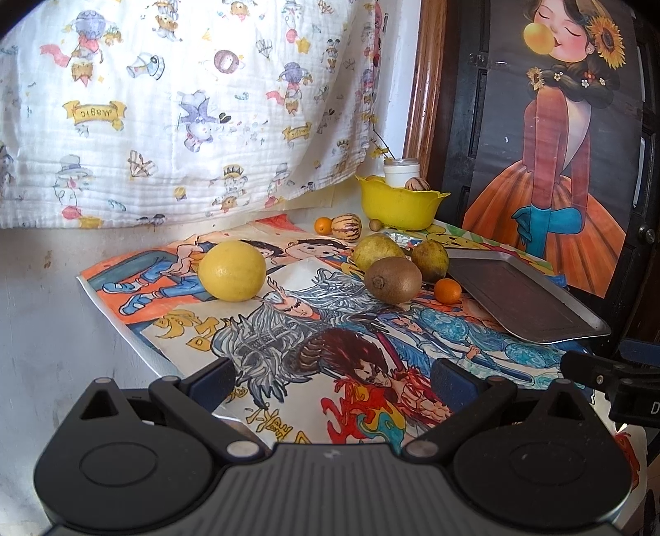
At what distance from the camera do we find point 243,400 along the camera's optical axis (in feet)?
0.482

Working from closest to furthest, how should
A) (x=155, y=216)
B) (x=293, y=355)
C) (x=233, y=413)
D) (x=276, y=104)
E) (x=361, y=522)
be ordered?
1. (x=361, y=522)
2. (x=233, y=413)
3. (x=293, y=355)
4. (x=155, y=216)
5. (x=276, y=104)

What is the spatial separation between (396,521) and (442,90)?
3.495 feet

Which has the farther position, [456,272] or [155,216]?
[456,272]

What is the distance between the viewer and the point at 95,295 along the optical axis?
230 mm

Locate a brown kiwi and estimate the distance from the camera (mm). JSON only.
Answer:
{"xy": [392, 279], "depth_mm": 304}

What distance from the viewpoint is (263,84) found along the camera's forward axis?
1.117 feet

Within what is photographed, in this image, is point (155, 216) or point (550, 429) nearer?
point (550, 429)

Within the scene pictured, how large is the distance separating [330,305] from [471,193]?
830mm

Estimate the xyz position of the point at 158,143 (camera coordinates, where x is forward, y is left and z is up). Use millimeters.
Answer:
(268, 190, 155)

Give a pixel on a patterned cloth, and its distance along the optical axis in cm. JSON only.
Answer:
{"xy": [185, 107], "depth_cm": 27.4}

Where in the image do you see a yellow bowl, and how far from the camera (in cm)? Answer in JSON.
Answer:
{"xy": [398, 203], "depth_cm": 60.9}

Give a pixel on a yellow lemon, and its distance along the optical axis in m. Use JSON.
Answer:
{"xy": [232, 270], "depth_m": 0.254}

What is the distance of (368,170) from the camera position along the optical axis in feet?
2.394

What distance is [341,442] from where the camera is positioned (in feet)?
0.469

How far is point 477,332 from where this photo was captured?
0.287 meters

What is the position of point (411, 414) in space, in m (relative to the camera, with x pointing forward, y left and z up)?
(0.172, -0.048, -0.079)

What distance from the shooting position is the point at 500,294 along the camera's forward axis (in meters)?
0.390

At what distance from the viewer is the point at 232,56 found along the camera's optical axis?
283 mm

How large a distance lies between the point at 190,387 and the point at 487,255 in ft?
1.856

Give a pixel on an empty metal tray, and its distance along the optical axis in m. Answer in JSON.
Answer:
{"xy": [519, 300], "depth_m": 0.375}

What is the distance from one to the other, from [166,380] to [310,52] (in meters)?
0.494
